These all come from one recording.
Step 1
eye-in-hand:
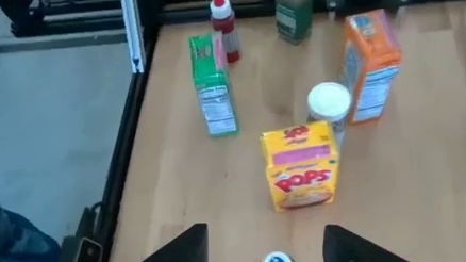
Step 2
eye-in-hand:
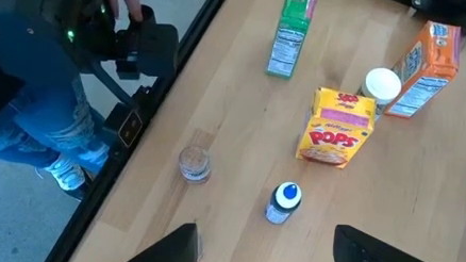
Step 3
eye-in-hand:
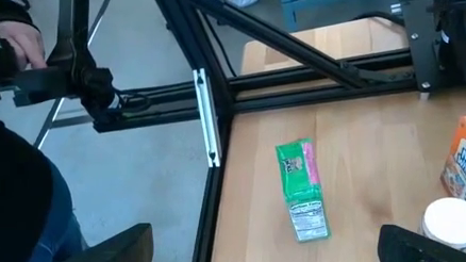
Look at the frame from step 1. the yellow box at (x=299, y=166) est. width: 7.1 centimeters
